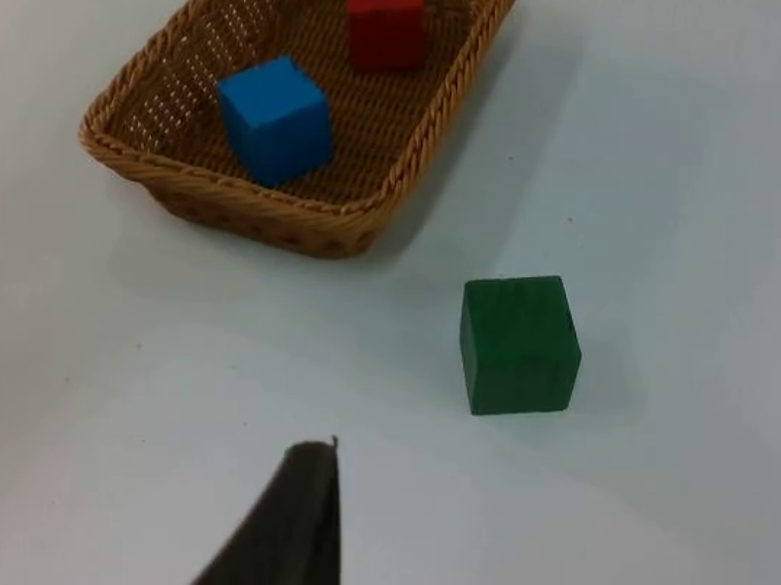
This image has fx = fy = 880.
In a Ken Burns effect going from the red cube located at (385,5) to the green cube located at (520,353), does the view drift right or left? Right
In a Cartesian frame with y pointing up over the image, would subtracting the y of the blue cube located at (276,112) from the y of the red cube located at (385,5) give a positive or negative number? Positive
Moving the center of a region of interest from the red cube located at (385,5) over to the green cube located at (520,353), is the horizontal move to the right or left? Right
Plotting raw top-origin pixel (x, y) centers on a standard y-up chart, which point sits nearer the chart's bottom, the green cube located at (520,353) or the blue cube located at (276,112)? The blue cube
